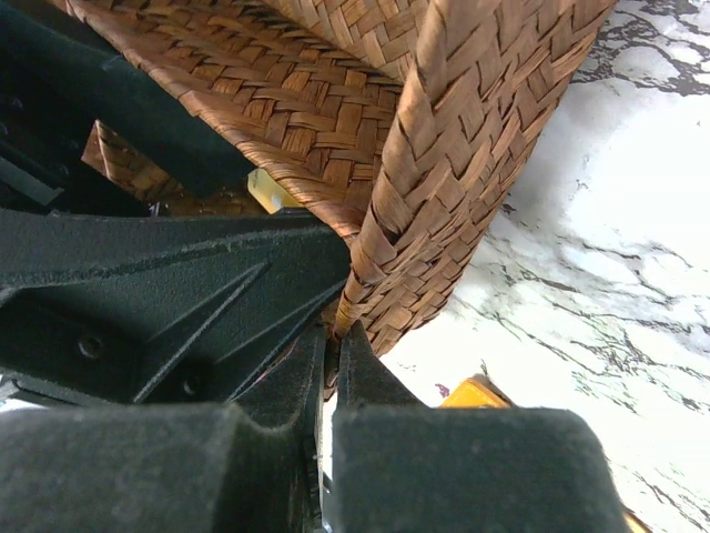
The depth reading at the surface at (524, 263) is 0.16 m.
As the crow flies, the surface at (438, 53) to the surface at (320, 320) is 0.08 m.
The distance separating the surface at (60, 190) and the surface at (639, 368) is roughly 0.20 m.
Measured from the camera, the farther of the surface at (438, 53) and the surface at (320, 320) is the surface at (320, 320).
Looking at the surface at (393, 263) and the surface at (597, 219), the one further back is the surface at (597, 219).
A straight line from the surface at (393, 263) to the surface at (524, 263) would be 0.08 m long.
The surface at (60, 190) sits 0.13 m from the camera.
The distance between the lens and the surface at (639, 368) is 0.15 m.
